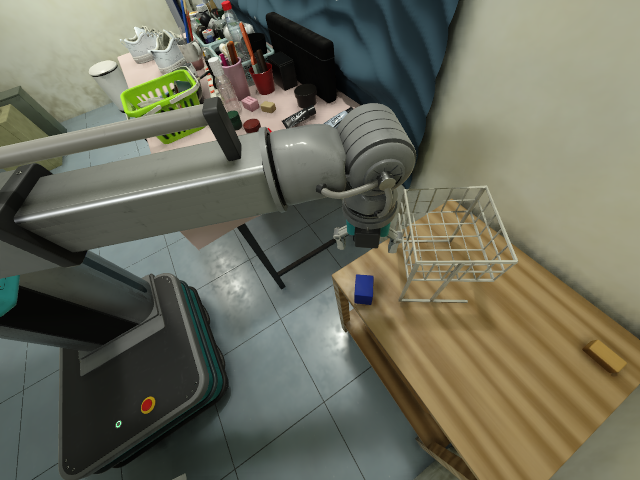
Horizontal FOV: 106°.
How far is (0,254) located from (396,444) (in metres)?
1.15

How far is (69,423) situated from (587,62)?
1.58 metres

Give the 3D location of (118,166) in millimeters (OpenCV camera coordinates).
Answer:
(-193, -70, 234)

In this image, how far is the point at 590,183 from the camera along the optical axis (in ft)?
1.43

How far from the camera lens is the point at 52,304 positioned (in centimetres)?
69.4

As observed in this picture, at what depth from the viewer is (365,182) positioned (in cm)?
22.6

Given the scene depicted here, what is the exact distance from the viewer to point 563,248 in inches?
20.96

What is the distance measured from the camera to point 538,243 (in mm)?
575

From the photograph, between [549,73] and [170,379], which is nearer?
[549,73]

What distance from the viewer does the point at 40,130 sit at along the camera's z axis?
6.884 ft

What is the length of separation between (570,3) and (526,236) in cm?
43.3

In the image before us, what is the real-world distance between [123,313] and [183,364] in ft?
0.92

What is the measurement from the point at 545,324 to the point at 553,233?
0.644 feet

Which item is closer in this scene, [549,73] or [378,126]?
[378,126]

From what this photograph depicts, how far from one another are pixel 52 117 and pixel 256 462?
3348mm

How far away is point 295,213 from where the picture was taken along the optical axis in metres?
1.52

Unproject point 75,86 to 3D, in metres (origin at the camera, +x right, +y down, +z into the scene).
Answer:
(-2.425, -1.522, 2.424)

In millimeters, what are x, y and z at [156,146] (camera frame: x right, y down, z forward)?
(-547, -313, 817)

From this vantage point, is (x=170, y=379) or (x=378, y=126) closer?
(x=378, y=126)

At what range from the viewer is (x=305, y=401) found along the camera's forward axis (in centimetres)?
99.6

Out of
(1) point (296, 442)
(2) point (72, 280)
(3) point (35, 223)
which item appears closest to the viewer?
(3) point (35, 223)

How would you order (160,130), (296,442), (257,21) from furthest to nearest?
(257,21) → (296,442) → (160,130)

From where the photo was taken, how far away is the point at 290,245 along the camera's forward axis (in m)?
1.40
